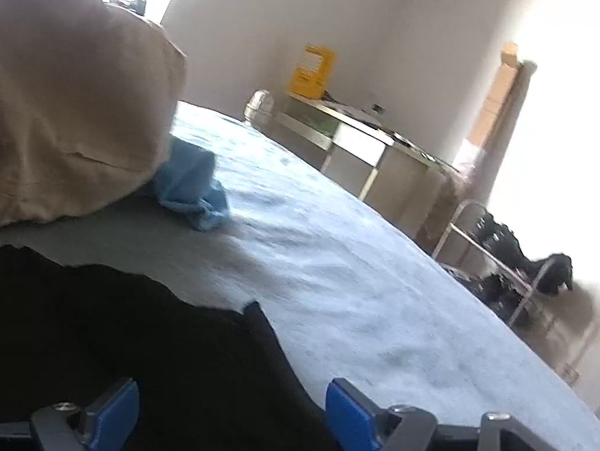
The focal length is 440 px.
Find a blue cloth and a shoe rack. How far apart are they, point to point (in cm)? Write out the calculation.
Blue cloth: at (193, 188), depth ≈ 42.8 cm
Shoe rack: at (509, 259), depth ≈ 137.5 cm
Offset in the image plane ≈ 105.2 cm
Depth offset = 137.5 − 42.8 = 94.7 cm
Total distance = √(offset in the image plane² + depth offset²) = √(105.2² + 94.7²) = 141.5 cm
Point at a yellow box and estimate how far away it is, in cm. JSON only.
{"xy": [313, 69], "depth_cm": 194.0}
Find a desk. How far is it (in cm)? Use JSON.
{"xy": [363, 142], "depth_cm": 166.2}
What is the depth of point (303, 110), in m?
1.980
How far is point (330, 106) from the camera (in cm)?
185.2
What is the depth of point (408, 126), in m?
2.008
